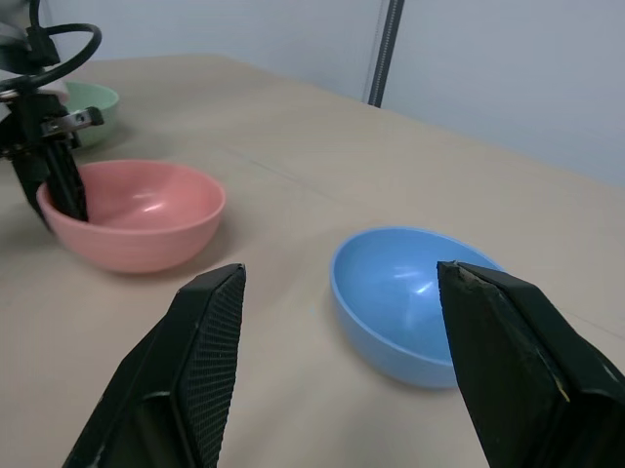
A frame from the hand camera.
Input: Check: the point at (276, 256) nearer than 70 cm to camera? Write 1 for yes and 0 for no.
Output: 1
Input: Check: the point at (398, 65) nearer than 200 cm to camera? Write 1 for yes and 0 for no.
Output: 1
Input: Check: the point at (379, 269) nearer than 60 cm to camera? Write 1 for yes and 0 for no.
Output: 1
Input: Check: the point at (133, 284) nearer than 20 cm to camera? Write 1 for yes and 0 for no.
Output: 0
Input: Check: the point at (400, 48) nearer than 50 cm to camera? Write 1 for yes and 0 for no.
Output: 0
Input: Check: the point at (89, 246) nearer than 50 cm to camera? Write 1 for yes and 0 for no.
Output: 1
